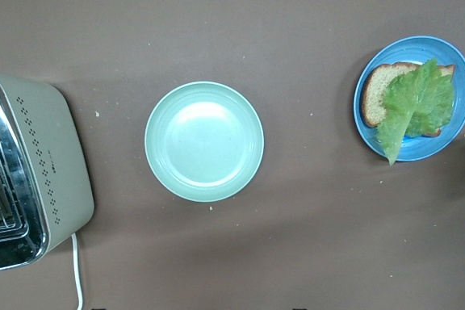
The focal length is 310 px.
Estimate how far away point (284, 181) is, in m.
0.562
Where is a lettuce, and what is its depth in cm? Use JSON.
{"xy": [420, 96], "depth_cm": 48.4}
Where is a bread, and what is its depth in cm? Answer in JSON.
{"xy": [373, 93], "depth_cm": 50.9}
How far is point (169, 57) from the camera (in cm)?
51.1
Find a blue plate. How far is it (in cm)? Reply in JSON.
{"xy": [414, 48], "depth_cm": 50.8}
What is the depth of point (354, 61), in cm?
51.8
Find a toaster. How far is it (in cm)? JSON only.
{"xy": [27, 199], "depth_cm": 37.7}
